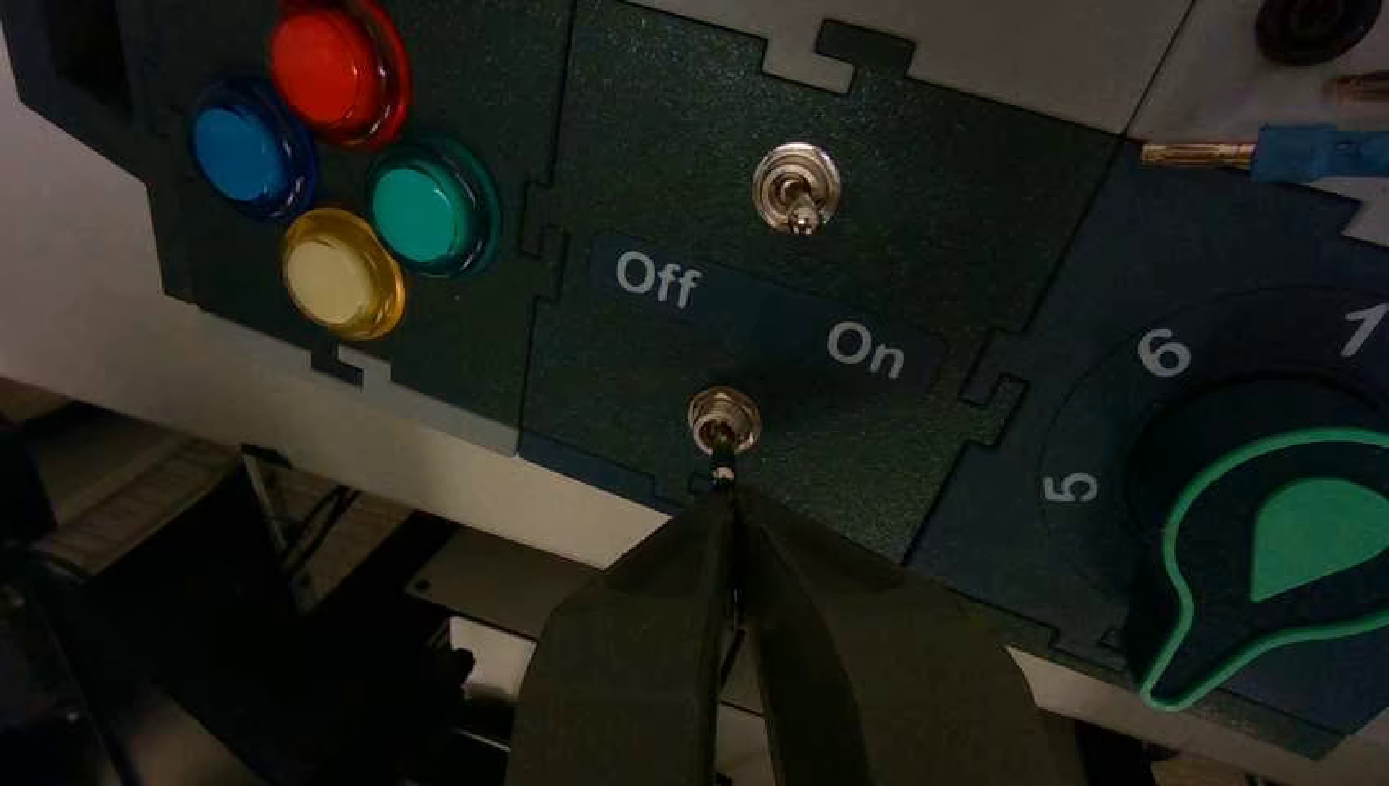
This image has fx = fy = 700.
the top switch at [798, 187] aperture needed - 16 millimeters.
